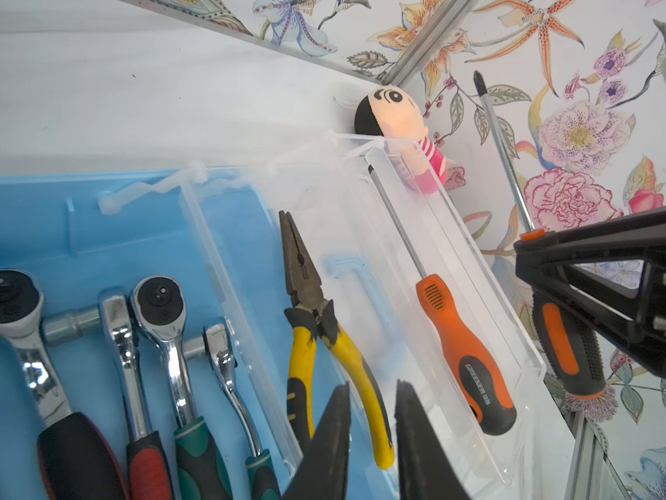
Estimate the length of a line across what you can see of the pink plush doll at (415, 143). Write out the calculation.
True size ≈ 16.2 cm
Edges: (364, 97), (446, 171)
Size in pixels = sqrt((446 - 364)^2 + (171 - 97)^2) = 110 px
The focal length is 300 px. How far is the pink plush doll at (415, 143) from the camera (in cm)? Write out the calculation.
Distance = focal length * true size / size in pixels = 300 * 16.2 / 110 = 44.2 cm
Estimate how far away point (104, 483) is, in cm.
14.7
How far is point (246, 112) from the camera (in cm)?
34.7
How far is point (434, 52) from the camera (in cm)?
62.5
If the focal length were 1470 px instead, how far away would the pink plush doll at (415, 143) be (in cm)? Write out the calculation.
Distance = focal length * true size / size in pixels = 1470 * 16.2 / 110 = 216.5 cm
